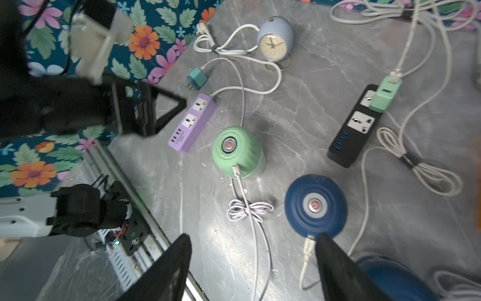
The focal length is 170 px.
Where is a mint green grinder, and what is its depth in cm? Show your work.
Position in the image: (236, 147)
Opposite edges: (224, 173), (253, 135)
Size in pixels = √((253 - 224)² + (173 - 135)²) = 48 px
Physical size ≈ 8.0 cm
Distance = focal length × physical size / size in pixels = 170 × 8.0 / 48 = 28.3 cm
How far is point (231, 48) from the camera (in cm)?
54.2
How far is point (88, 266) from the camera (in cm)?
43.3
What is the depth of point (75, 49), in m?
0.191
